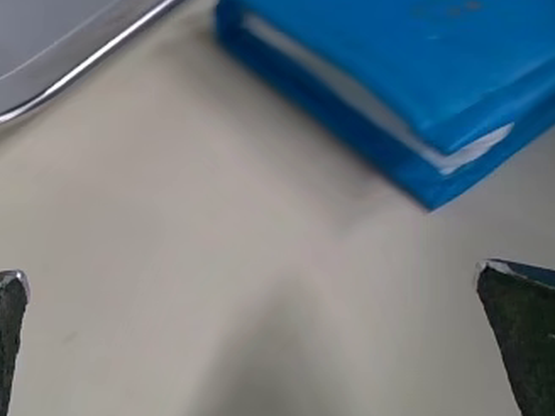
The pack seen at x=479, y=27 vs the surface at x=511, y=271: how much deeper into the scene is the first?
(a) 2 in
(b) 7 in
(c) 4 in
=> (c)
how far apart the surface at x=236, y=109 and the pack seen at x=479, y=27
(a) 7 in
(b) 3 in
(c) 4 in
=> (b)
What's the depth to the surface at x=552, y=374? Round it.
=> 3 in.
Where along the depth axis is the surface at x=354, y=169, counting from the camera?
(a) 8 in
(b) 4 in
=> (a)
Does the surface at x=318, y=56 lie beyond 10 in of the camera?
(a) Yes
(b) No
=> (b)
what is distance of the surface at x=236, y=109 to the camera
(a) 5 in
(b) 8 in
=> (b)
